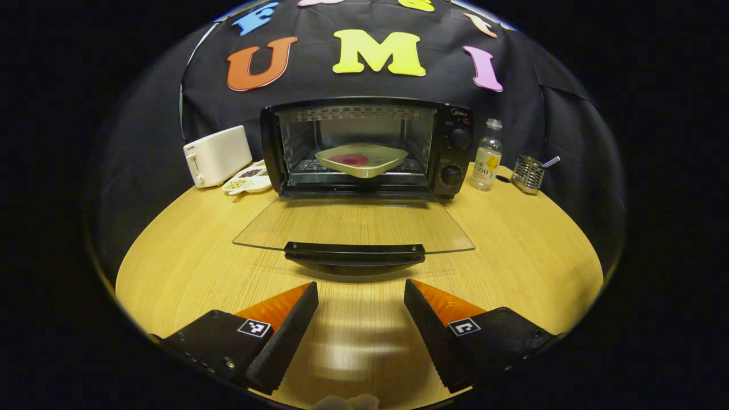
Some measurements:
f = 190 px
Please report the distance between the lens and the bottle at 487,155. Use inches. 11.6
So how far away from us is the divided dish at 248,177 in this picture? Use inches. 14.1
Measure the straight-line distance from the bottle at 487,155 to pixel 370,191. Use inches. 10.1
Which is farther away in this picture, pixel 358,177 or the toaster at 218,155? toaster at 218,155
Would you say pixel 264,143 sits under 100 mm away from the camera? no
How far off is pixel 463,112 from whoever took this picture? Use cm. 19.8
